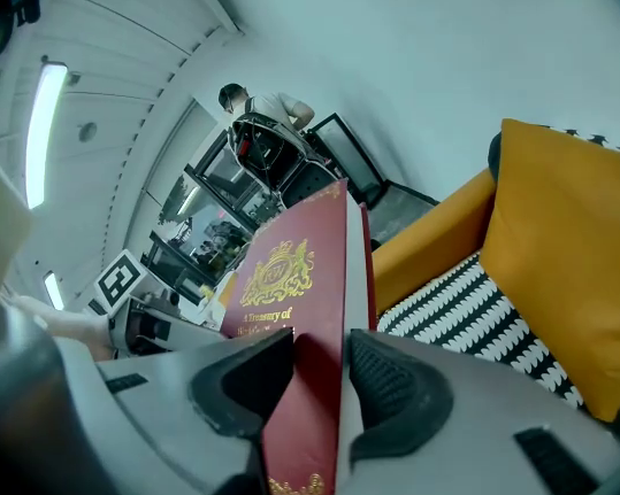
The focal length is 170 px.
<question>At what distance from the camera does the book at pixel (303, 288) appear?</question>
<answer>About 5.0in.</answer>
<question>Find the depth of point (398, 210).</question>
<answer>About 53.5in.</answer>
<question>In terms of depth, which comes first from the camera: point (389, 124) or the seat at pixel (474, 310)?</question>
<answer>The seat at pixel (474, 310).</answer>
